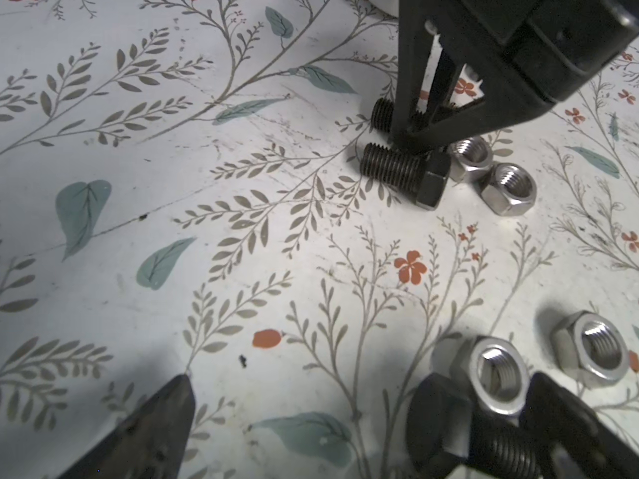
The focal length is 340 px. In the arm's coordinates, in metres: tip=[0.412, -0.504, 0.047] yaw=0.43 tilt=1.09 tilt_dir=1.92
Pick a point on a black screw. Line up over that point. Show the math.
Black screw: pixel (477, 441)
Where the gripper would land: (344, 406)
Error right in the image ≈ 0.039 m
Error up in the image ≈ -0.010 m
Image right, in the arm's axes = (cos(yaw), sin(yaw)) = (cos(0.43), sin(0.43)) = (0.909, 0.417)
Image up, in the arm's axes = (-sin(yaw), cos(yaw)) = (-0.417, 0.909)
Move = error right × image right + error up × image up = 0.039 × (0.909, 0.417) + (-0.010) × (-0.417, 0.909) = (0.040, 0.007) m
Goal = tip + move = (0.412, -0.504) + (0.040, 0.007) = (0.452, -0.497) m
Distance to move = √(0.040² + 0.007²) = 0.041 m
Lined up before moving (within 0.02 m)? 0.041 ≥ 0.02, so no
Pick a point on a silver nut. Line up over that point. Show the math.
Silver nut: pixel (497, 376)
Where the gripper would land: (344, 406)
Error right in the image ≈ 0.060 m
Error up in the image ≈ 0.010 m
Image right, in the arm's axes = (cos(yaw), sin(yaw)) = (cos(0.43), sin(0.43)) = (0.909, 0.417)
Image up, in the arm's axes = (-sin(yaw), cos(yaw)) = (-0.417, 0.909)
Move = error right × image right + error up × image up = 0.060 × (0.909, 0.417) + 0.010 × (-0.417, 0.909) = (0.050, 0.034) m
Goal = tip + move = (0.412, -0.504) + (0.050, 0.034) = (0.462, -0.470) m
Distance to move = √(0.050² + 0.034²) = 0.060 m
Lined up before moving (within 0.02 m)? 0.060 ≥ 0.02, so no
